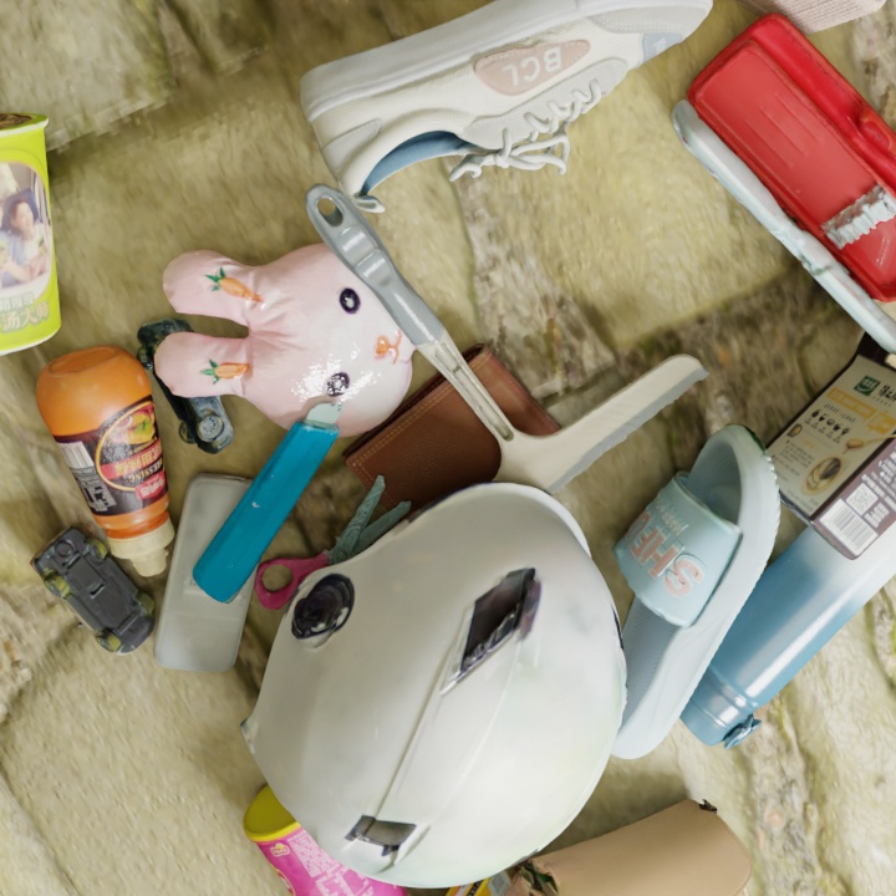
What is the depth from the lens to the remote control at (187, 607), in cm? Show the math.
Edges: (233, 476), (190, 671)
True size across the view ≈ 13.1 cm
Size in the image = √((233 − 190)² + (671 − 476)²) = 200 px
Focal length ≈ 1140 px
Distance = focal length × true size ÷ size in the image = 1140 × 13.1 ÷ 200 = 74.7 cm
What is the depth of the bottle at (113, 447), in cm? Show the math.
Edges: (58, 357), (165, 567)
True size across the view ≈ 14.6 cm
Size in the image = √((165 − 58)² + (567 − 357)²) = 236 px
Distance = focal length × true size ÷ size in the image = 1140 × 14.6 ÷ 236 = 70.5 cm
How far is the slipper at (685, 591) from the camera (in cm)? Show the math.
Edges: (773, 465), (612, 751)
True size across the view ≈ 21.5 cm
Size in the image = √((773 − 612)² + (751 − 465)²) = 328 px
Distance = focal length × true size ÷ size in the image = 1140 × 21.5 ÷ 328 = 74.7 cm
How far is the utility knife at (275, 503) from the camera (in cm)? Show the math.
Edges: (335, 403), (206, 594)
True size across the view ≈ 14.2 cm
Size in the image = √((335 − 206)² + (594 − 403)²) = 230 px
Distance = focal length × true size ÷ size in the image = 1140 × 14.2 ÷ 230 = 70.4 cm
